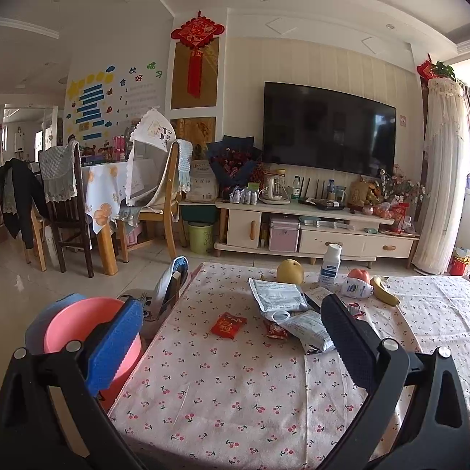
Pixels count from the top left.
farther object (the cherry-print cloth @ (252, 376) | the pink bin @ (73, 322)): the pink bin
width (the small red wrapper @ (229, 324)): 2 in
